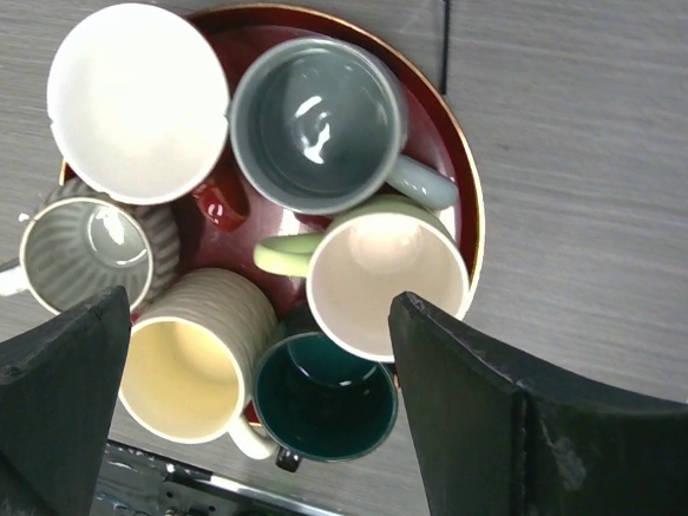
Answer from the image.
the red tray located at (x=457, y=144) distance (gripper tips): 21.8 centimetres.
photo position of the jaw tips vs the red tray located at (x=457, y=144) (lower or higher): Lower.
